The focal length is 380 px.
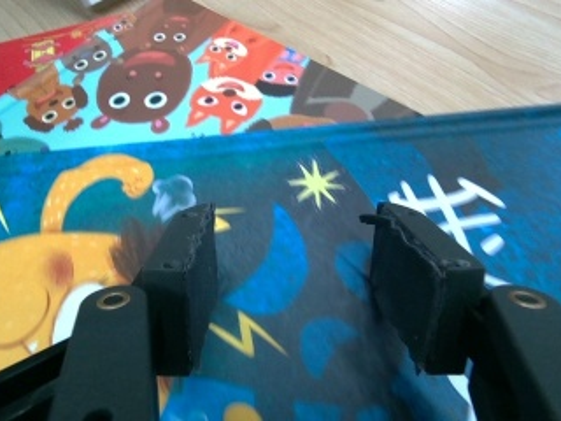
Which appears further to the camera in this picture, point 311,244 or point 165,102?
point 165,102

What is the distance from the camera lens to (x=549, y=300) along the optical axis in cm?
6.4

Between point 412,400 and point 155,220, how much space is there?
0.089 m

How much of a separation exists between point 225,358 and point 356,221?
0.183ft

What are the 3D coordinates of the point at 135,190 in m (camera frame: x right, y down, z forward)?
(-0.049, -0.007, 0.127)

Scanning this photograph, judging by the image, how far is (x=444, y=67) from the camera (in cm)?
19.7

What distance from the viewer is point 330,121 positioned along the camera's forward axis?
0.152 metres

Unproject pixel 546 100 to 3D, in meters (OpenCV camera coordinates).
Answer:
(0.125, -0.052, 0.184)

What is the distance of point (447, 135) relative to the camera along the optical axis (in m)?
0.137

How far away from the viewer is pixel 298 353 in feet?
0.329

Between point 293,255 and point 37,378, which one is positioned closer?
point 37,378

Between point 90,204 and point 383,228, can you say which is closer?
point 383,228

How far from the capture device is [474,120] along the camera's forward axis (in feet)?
0.460

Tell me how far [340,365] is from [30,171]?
0.123 m

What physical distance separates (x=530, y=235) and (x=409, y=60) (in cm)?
12.0

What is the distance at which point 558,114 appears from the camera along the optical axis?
0.141m

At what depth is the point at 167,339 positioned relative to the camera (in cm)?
6.7

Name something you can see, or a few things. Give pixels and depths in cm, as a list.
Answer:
- blue cover (291,237): 11.7 cm
